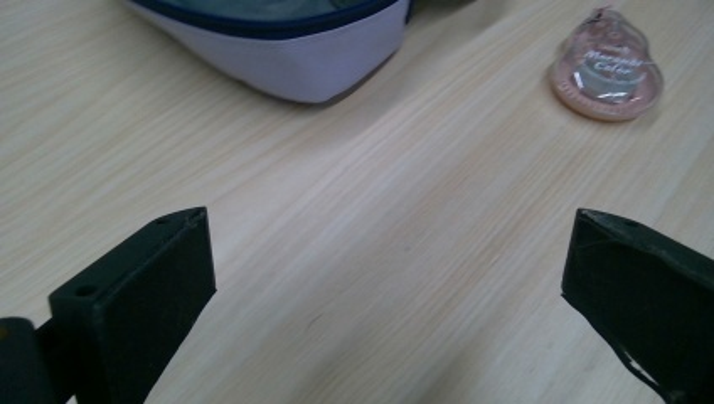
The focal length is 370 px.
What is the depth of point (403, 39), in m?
0.227
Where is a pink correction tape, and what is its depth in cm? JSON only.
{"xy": [605, 79], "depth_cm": 18.9}
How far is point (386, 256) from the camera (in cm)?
15.3
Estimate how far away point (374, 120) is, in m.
0.193
